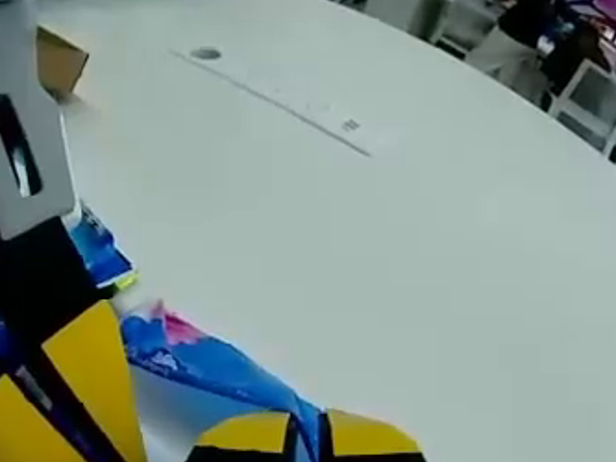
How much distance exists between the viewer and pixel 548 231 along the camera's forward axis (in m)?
0.375

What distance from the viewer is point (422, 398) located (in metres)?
0.204

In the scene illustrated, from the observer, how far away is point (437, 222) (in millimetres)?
325

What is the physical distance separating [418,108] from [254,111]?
0.244 m

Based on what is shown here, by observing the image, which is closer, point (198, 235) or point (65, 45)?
point (198, 235)

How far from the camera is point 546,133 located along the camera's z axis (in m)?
0.632

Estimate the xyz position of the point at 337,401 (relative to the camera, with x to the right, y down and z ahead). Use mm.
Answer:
(16, 90, 192)

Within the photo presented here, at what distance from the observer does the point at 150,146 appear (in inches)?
11.63

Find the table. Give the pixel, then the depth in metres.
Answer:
(439, 252), 0.298 metres

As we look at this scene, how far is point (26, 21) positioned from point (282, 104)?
1.121 feet

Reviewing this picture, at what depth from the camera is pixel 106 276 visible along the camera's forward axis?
16.3 cm

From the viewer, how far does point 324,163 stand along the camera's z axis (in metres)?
0.341

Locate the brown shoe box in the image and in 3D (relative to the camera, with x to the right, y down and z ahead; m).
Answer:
(63,58), at (-0.213, -0.150, 0.268)

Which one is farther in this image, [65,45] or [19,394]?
[65,45]

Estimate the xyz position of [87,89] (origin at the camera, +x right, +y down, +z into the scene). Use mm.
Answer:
(-225, -144, 336)

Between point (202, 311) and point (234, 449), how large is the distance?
0.453ft

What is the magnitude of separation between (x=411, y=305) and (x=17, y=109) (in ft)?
0.789

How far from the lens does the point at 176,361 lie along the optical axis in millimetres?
134

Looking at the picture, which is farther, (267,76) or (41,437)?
(267,76)

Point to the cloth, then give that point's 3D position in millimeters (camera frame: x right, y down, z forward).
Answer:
(215, 374), at (-33, 51, 131)
